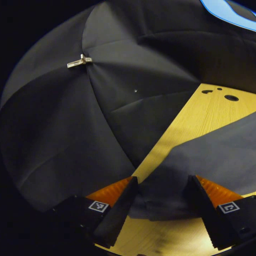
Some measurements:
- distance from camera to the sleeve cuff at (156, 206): 12 cm
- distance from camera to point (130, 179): 14 cm
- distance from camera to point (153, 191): 14 cm
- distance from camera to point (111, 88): 45 cm
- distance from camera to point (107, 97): 46 cm
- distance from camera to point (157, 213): 11 cm
